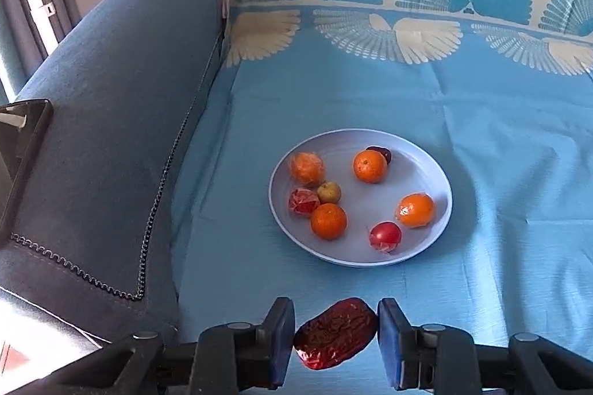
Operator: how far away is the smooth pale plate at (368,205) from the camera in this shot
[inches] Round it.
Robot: roughly 19 in
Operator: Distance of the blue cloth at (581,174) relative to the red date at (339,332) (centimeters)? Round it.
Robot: roughly 51 cm
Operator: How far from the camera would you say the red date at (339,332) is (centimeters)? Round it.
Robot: roughly 14 cm
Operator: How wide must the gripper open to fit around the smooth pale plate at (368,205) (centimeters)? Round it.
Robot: roughly 20 cm
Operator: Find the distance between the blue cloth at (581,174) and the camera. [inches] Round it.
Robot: roughly 20 in
